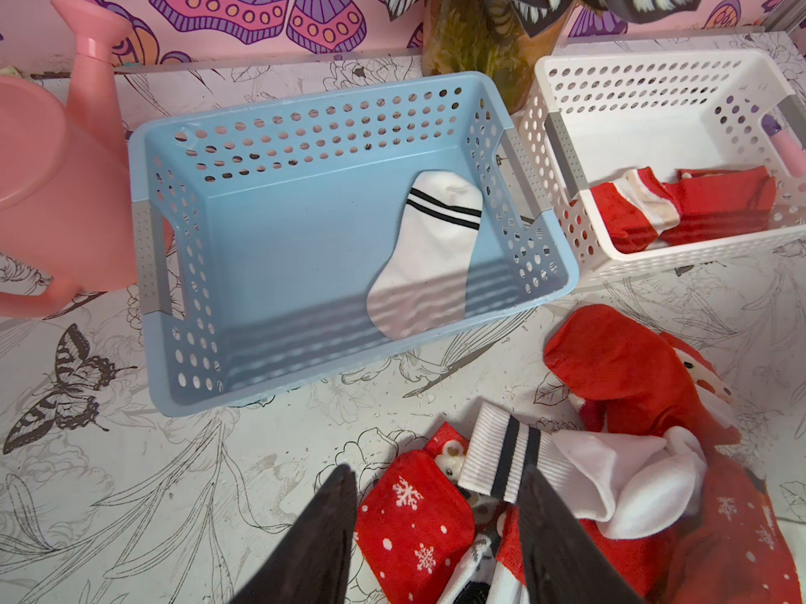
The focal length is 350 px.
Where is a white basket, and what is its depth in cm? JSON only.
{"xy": [669, 111], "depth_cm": 44.5}
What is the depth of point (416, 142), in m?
0.367
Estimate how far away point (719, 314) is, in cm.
37.1
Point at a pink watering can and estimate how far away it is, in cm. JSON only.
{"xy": [47, 190], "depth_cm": 20.8}
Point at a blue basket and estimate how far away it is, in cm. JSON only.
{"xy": [276, 184], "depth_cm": 34.7}
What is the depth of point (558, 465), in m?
0.247
